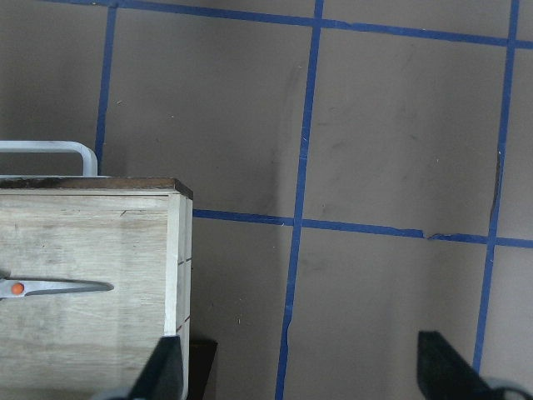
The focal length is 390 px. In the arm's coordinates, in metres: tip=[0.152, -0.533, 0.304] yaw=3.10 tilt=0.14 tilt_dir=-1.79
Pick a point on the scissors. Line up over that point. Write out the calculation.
Scissors: at (12, 287)
Going straight down, the gripper lands at: (274, 256)
Error right in the image: about -0.236 m
Error up in the image: about -0.009 m
Image right, in the arm's axes = (cos(yaw), sin(yaw)) = (cos(3.10), sin(3.10)) = (-0.999, 0.042)
Image up, in the arm's axes = (-sin(yaw), cos(yaw)) = (-0.042, -0.999)
Move = error right * image right + error up * image up = -0.236 * (-0.999, 0.042) + (-0.009) * (-0.042, -0.999) = (0.236, -0.001) m
Target = tip + move = (0.152, -0.533) + (0.236, -0.001) = (0.388, -0.534) m
Distance to move = sqrt(0.236^2 + (-0.001)^2) = 0.236 m
Lined up already (within 0.02 m)? 0.236 >= 0.02, so no
